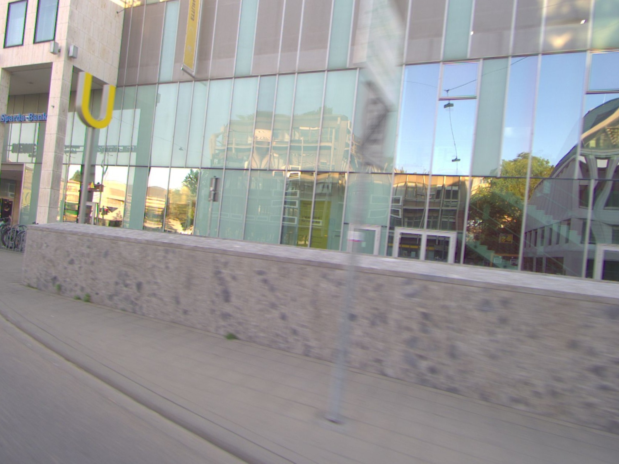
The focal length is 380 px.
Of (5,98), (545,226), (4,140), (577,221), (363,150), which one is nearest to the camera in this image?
(363,150)

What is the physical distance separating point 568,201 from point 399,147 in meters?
43.9

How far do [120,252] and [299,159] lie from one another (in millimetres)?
12753

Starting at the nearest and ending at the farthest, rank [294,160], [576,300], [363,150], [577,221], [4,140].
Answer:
[363,150] < [576,300] < [294,160] < [4,140] < [577,221]

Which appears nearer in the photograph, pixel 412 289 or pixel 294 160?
pixel 412 289

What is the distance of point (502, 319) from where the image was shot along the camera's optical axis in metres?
4.10

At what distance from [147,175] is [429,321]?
20.2 m

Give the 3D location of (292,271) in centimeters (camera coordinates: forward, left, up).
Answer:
(497, 23, -50)

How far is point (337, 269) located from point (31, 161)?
1094 inches

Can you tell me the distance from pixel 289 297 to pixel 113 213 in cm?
5576

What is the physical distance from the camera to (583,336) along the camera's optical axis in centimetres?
386

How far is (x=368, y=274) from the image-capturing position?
463 cm

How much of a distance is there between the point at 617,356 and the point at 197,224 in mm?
18358

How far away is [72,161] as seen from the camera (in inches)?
919

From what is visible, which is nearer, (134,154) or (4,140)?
(134,154)

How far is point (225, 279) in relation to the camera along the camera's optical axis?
5.33 m

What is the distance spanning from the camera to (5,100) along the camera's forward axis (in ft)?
70.3

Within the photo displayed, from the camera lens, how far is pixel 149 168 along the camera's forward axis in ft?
69.4

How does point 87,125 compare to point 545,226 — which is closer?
point 87,125

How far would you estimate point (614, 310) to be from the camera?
379 cm

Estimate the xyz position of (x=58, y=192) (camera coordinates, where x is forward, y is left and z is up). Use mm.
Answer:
(19510, 13068, 1969)

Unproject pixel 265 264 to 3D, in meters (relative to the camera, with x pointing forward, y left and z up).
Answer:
(5.14, 0.60, -0.43)

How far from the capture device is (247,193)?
18813mm
